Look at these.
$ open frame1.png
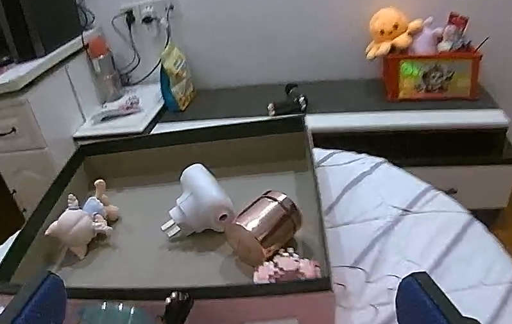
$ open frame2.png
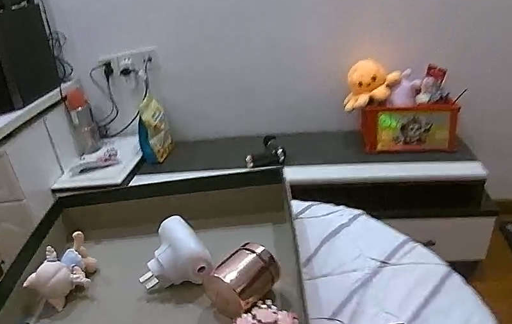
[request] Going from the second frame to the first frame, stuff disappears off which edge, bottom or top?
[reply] top
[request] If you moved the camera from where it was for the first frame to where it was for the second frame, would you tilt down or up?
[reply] up
